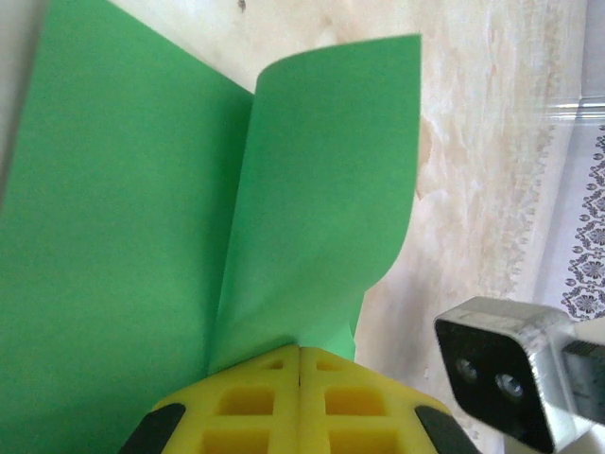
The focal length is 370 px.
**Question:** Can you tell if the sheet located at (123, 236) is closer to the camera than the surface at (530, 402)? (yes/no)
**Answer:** yes

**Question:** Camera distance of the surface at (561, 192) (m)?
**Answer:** Looks like 0.682 m.

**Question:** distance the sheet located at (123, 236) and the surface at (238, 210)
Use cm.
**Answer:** 2.1 cm

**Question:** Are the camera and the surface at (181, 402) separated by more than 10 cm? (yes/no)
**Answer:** no

